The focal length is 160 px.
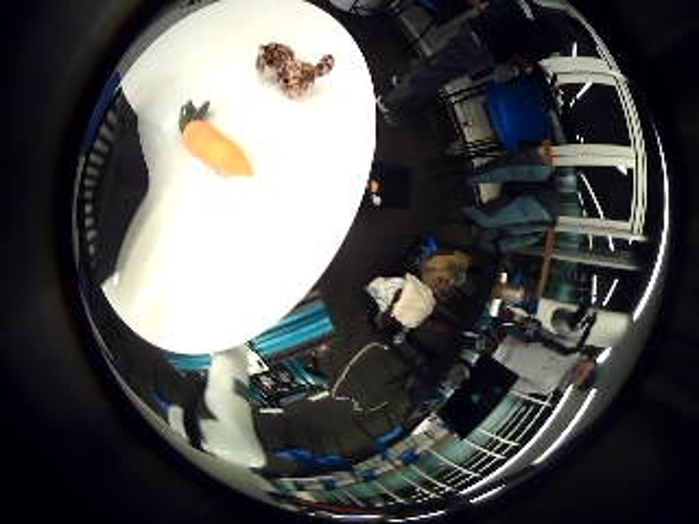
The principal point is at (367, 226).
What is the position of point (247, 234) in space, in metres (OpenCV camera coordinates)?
(-0.221, 0.023, 0.245)

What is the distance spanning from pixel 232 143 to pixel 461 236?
2117 mm

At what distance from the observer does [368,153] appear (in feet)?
1.156

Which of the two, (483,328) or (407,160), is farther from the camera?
(407,160)

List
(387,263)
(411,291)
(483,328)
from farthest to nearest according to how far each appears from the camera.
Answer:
(387,263) → (411,291) → (483,328)

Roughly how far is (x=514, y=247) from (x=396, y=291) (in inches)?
36.24

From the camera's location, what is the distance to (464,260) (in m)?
0.968

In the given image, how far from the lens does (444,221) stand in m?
1.610

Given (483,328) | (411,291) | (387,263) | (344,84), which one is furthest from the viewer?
(387,263)

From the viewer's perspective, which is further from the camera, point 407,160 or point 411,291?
point 407,160

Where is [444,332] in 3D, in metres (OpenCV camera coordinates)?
(0.716, 1.102, 1.335)

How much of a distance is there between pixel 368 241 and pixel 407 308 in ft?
1.810

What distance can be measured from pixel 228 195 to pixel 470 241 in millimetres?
2343

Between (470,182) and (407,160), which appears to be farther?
(407,160)

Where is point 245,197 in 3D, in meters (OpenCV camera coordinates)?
(-0.222, -0.043, 0.239)

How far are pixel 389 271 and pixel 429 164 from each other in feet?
3.397

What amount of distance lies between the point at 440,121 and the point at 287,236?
193.3 cm

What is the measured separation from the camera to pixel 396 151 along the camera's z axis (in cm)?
125.8

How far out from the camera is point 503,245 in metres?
0.984

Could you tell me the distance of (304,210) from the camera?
11.64 inches

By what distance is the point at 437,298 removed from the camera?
1242 mm

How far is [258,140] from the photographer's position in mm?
240

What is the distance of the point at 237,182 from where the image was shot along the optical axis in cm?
22.9
